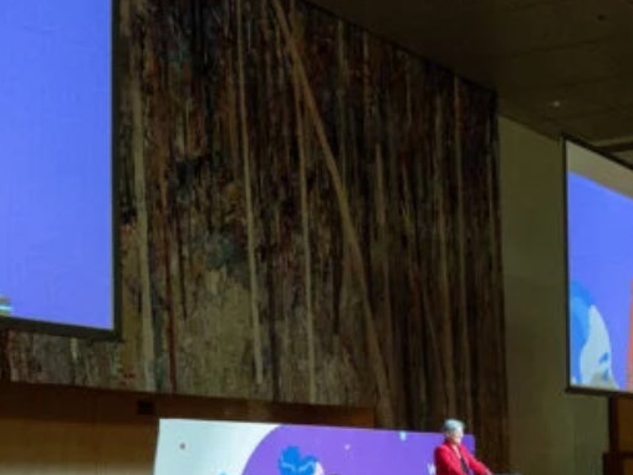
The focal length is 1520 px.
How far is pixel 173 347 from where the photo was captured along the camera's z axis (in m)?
11.9

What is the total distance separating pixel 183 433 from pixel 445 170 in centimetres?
518

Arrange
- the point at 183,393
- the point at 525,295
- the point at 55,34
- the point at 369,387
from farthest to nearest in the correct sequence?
the point at 525,295, the point at 369,387, the point at 183,393, the point at 55,34

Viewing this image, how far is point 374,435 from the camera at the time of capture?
1353cm

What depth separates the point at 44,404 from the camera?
12210 millimetres

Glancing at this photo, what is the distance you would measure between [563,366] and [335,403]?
6297 millimetres

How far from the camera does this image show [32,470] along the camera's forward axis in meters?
12.1

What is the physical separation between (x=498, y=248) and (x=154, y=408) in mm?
4847

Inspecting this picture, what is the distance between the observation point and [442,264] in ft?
50.1

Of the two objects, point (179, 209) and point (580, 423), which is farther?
point (580, 423)

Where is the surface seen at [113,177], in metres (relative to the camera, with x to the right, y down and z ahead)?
(-1.12, -0.33, 8.84)

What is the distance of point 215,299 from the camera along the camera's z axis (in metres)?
12.3

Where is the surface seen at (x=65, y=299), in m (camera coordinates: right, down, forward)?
(-1.52, 0.38, 9.63)

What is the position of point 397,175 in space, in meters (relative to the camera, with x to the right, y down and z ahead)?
(0.78, -0.59, 14.74)

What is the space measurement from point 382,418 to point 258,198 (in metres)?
2.56

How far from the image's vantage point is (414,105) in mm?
15453

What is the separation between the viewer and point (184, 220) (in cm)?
1204

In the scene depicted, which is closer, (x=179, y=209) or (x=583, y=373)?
(x=179, y=209)

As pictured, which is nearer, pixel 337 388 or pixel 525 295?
pixel 337 388

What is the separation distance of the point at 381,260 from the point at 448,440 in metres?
2.25

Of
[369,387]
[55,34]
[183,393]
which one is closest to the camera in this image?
[55,34]

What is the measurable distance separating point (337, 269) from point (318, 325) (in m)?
0.58

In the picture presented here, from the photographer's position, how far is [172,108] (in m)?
12.1
